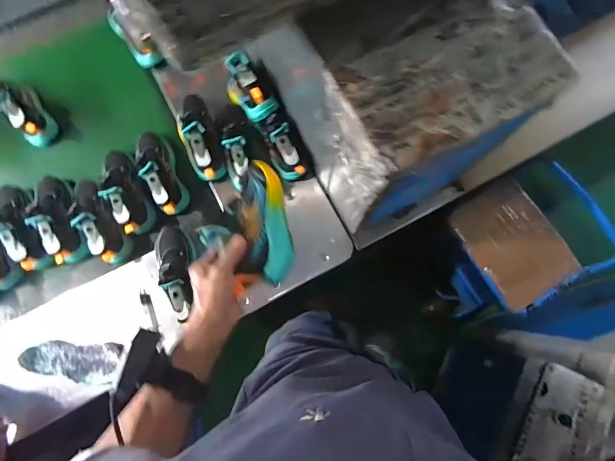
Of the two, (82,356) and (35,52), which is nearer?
(82,356)

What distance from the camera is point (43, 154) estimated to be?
967 mm

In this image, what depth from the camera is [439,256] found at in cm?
136.8

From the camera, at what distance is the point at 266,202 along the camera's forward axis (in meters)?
0.540

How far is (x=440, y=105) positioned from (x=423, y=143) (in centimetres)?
7.0

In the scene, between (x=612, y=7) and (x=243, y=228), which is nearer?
(x=243, y=228)

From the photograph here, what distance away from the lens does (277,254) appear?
0.502 meters

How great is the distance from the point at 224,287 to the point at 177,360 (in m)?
0.099

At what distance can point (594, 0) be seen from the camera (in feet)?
3.738

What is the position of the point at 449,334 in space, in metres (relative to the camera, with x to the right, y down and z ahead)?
(0.575, 0.420, 1.381)

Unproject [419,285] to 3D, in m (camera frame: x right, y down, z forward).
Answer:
(0.474, 0.231, 1.452)

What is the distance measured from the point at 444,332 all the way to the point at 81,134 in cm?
143.4

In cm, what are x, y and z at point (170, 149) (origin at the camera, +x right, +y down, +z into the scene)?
(-34.9, -20.7, 89.4)

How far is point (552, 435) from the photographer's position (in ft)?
2.071

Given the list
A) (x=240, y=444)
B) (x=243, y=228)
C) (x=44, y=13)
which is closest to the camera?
(x=240, y=444)

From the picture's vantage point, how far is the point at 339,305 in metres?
1.584

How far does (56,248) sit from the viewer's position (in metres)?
0.780

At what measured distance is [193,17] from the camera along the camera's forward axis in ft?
1.242

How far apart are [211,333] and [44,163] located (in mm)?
876

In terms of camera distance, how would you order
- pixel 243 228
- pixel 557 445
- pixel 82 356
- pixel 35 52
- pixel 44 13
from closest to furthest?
pixel 243 228 → pixel 557 445 → pixel 82 356 → pixel 35 52 → pixel 44 13

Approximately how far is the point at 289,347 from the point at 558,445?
0.527 m

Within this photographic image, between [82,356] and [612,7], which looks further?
[612,7]

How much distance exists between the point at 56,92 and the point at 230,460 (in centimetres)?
106.7
